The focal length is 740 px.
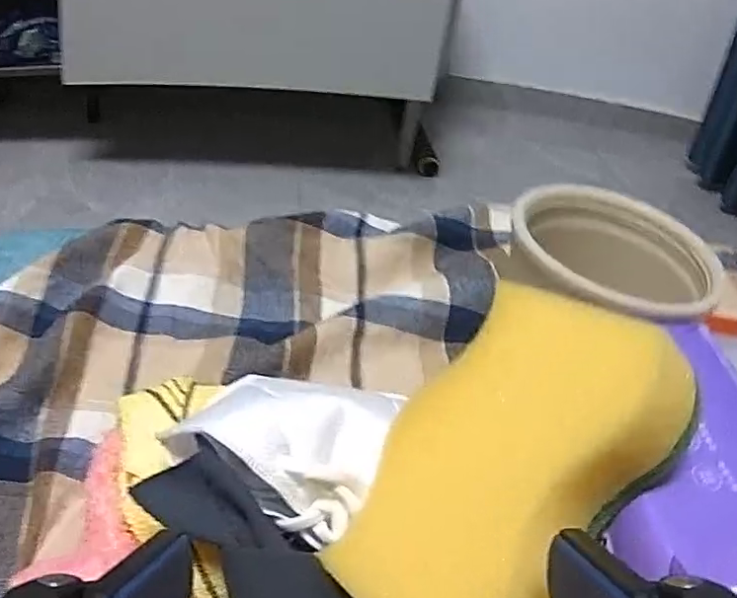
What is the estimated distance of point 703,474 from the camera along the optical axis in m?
0.155

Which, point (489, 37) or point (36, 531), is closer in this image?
point (36, 531)

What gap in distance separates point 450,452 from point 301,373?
0.401 feet

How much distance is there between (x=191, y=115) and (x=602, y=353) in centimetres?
115.6

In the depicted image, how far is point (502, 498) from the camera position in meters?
0.148

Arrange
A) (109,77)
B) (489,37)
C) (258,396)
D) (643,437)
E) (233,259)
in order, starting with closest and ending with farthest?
(643,437) → (258,396) → (233,259) → (109,77) → (489,37)

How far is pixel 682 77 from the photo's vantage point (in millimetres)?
1363

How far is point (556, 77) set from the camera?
1.371 m

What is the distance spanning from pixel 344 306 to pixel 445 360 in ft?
0.164

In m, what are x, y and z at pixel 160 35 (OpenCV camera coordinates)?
(-0.264, -0.343, 0.883)

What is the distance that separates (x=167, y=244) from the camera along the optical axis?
32.9 cm

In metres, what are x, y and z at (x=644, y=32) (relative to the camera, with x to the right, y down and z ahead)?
(0.527, -0.530, 1.304)

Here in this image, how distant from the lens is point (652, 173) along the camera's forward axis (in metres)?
1.316

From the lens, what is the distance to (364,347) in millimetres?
292

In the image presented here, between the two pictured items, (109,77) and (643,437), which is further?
(109,77)

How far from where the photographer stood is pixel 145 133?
1.145 metres

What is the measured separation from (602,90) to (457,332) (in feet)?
4.066

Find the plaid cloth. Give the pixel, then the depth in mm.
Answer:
[138, 314], 294 mm
